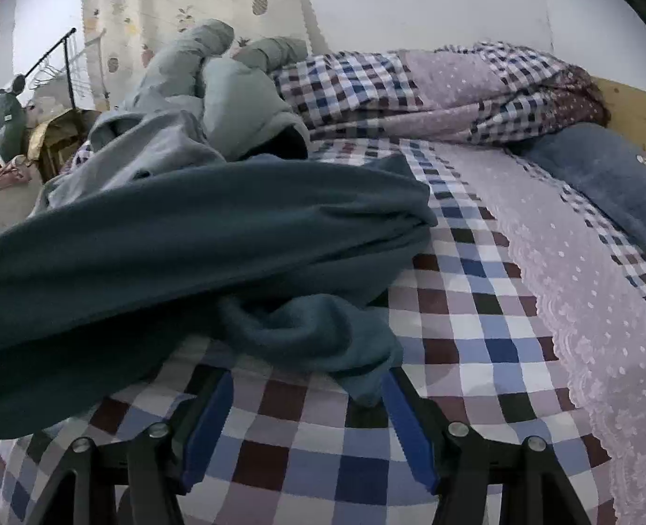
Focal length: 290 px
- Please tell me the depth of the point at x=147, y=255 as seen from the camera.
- 12.8 cm
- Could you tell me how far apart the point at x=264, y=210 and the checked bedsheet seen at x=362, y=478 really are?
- 15.5 cm
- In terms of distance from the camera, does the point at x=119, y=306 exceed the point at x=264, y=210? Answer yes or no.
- no
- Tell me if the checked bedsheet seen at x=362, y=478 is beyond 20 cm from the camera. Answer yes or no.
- no
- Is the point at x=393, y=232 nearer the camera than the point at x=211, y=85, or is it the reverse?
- the point at x=393, y=232
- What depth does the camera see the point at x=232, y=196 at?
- 15.6 cm
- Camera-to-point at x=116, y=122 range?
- 32.5 cm
